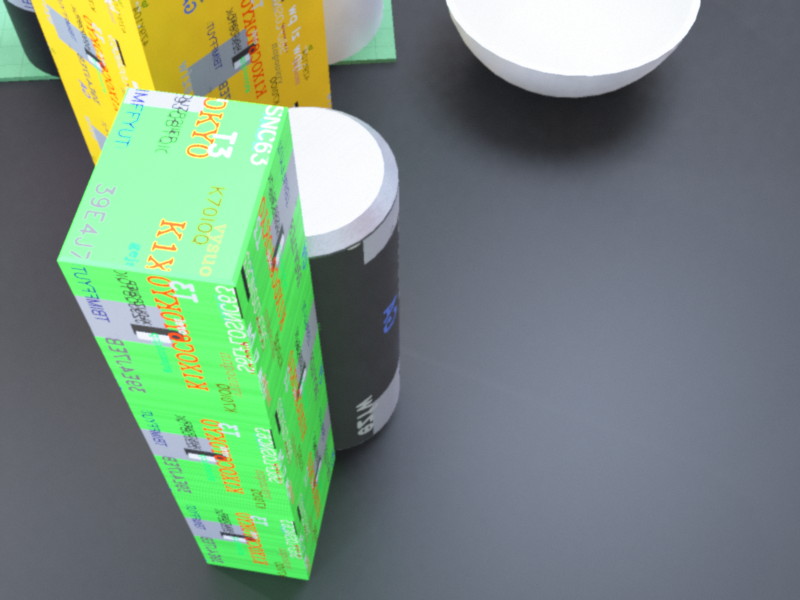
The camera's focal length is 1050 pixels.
As the crow flies, the spot at x=291, y=349 to the box seen at x=211, y=318 is 6 centimetres.
The range from the camera to the box seen at x=211, y=318 is 22 centimetres.
Looking through the camera, the spot at x=340, y=334 is about 32 centimetres away.
The distance between the lens and the spot at x=265, y=581 is 36 centimetres.
The spot at x=478, y=495 has a depth from the camera of 38 centimetres.
